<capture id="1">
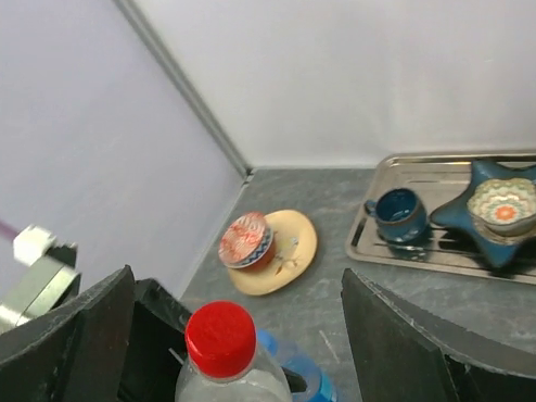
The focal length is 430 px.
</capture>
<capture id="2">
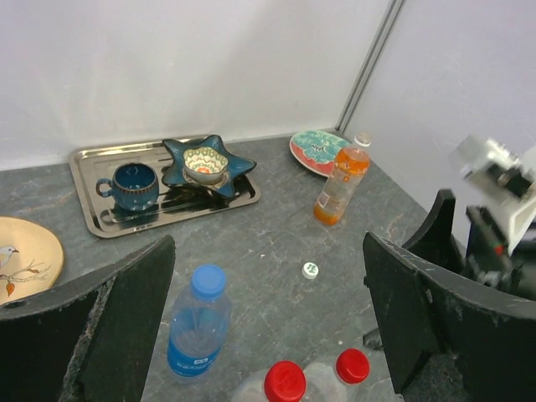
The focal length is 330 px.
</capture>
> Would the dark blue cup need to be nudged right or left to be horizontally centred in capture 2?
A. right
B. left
A
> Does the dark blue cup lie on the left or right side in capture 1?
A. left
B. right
B
